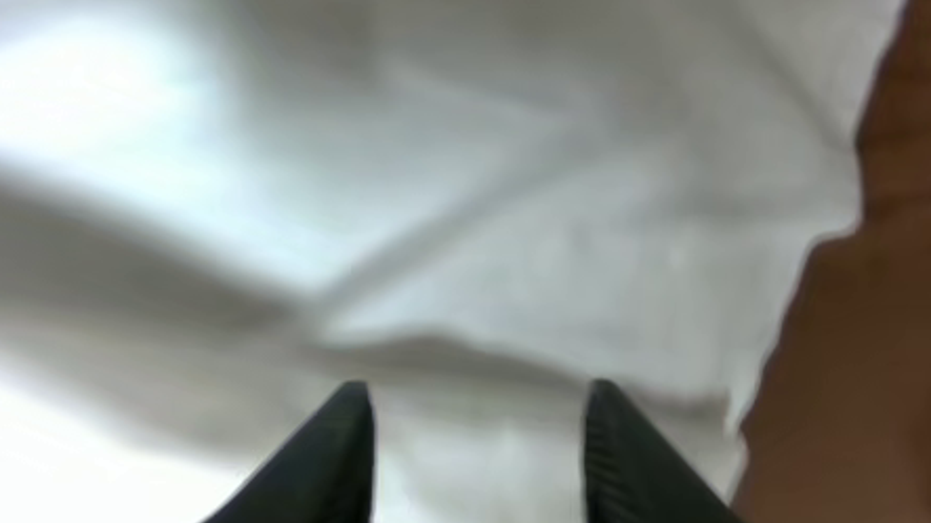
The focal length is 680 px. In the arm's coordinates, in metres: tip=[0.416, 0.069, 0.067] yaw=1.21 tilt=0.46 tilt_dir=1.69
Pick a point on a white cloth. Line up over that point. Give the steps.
White cloth: pixel (320, 95)
Where the gripper would land: (355, 268)
Offset right in the picture: about -0.007 m
Offset up in the picture: about 0.041 m
Picture right, in the arm's axes = (cos(yaw), sin(yaw)) = (cos(1.21), sin(1.21)) = (0.353, 0.936)
Picture up, in the arm's axes = (-sin(yaw), cos(yaw)) = (-0.936, 0.353)
Move = offset right * picture right + offset up * picture up = -0.007 * (0.353, 0.936) + 0.041 * (-0.936, 0.353) = (-0.041, 0.008) m
New position = tip + move = (0.416, 0.069) + (-0.041, 0.008) = (0.375, 0.077) m
Length of the move = sqrt((-0.041)^2 + 0.008^2) = 0.042 m
Lined up before the move (within 0.02 m)? 0.042 >= 0.02, so no
